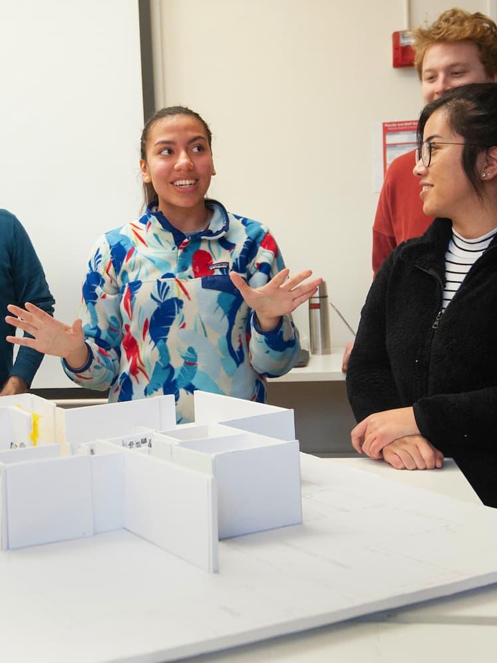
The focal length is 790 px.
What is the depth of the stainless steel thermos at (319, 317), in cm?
305.3
